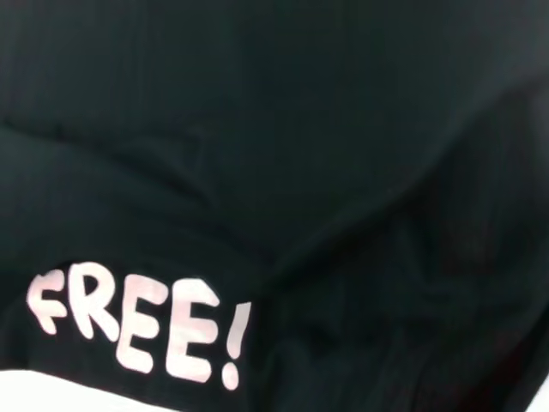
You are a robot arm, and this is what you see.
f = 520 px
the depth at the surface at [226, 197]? 29.9 cm
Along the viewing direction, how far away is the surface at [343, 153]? 28.9 cm
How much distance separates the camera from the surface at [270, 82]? 30.4 cm
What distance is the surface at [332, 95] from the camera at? 29.5 cm
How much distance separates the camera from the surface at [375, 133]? 28.7 cm
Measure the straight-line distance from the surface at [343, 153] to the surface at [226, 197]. 7.2 cm
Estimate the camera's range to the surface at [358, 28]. 28.9 cm
